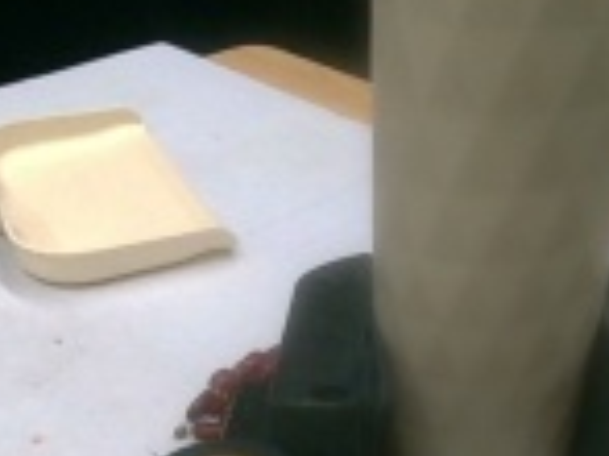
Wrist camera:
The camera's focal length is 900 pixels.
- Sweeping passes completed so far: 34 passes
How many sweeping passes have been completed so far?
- 34 passes
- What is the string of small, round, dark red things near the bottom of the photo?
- It looks like a string of beads.
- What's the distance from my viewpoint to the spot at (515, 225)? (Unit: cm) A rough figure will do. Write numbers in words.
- Seven centimetres
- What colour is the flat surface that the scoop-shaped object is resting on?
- The surface is white.
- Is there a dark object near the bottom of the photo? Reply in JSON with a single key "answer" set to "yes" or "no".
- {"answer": "yes"}
